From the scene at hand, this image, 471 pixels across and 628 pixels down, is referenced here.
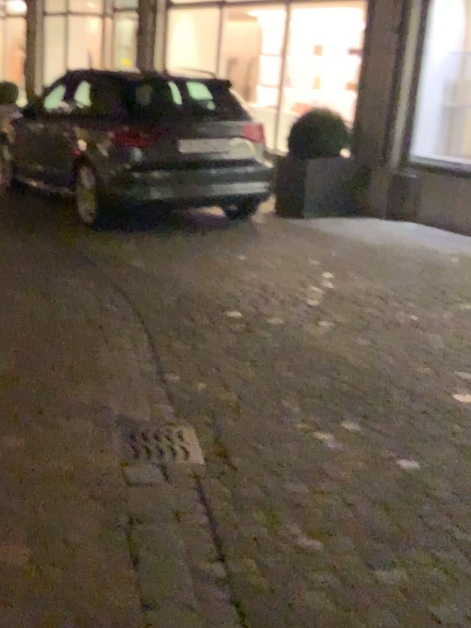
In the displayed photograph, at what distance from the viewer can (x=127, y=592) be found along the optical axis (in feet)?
8.05

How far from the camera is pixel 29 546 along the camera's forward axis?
8.64 feet

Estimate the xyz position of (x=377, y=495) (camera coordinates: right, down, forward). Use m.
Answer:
(0.49, 0.63, 3.18)

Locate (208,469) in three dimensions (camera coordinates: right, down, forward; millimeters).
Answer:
(-101, 575, 3333)

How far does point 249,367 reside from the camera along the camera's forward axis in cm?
452

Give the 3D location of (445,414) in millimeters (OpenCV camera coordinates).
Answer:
(905, 438, 3998)

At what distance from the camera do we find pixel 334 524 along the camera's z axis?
2947 millimetres

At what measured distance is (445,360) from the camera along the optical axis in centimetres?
474

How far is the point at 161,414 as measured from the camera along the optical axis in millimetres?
3846

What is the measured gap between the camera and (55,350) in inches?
178

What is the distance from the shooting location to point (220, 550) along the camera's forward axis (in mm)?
2744

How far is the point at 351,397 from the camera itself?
13.6ft
